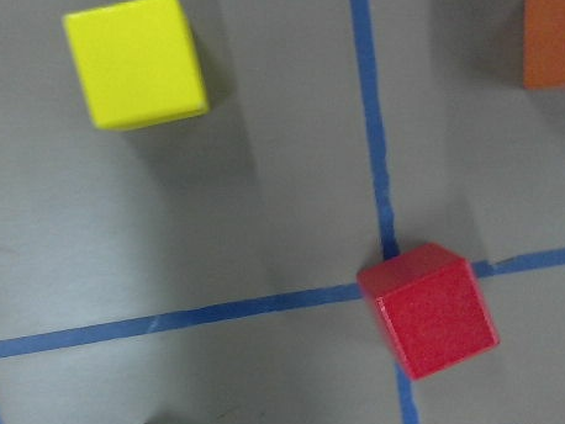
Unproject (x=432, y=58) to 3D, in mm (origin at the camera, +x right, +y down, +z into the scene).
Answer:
(78, -80, 306)

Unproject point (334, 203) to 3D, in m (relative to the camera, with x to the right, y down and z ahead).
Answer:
(0.029, -0.004, 0.313)

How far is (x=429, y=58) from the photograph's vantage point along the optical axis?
12.02 inches

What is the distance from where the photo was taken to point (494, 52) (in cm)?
30.7

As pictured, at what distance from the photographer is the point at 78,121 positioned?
11.69 inches

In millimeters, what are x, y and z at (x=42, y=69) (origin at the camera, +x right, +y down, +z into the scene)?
(-122, -73, 292)

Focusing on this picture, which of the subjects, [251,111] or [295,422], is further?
[295,422]

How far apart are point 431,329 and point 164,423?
0.530ft

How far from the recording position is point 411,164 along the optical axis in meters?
0.313

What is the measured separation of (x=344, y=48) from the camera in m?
0.301

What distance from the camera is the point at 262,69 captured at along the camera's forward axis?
11.78 inches

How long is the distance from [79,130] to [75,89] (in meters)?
0.021

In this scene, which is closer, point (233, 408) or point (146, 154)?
point (146, 154)

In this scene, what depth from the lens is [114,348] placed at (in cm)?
31.5

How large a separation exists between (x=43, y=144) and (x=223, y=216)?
101 mm

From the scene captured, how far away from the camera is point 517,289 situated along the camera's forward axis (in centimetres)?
32.8

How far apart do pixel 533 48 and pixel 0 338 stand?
1.056 ft

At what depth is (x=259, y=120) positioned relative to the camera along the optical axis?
30.3 cm

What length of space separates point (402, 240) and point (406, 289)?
5.2 centimetres

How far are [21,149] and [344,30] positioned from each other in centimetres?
17.9

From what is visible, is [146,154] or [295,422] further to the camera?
[295,422]
